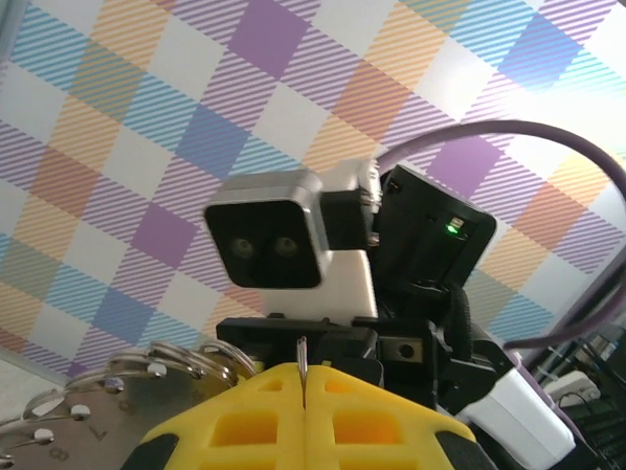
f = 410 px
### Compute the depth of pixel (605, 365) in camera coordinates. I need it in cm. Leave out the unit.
71.2

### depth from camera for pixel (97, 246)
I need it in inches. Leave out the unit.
26.7

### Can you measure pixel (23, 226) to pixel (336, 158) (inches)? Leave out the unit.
20.8

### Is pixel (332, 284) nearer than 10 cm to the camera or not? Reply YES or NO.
NO

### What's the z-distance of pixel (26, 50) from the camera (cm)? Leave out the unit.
57.6

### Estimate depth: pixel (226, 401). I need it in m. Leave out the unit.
0.074

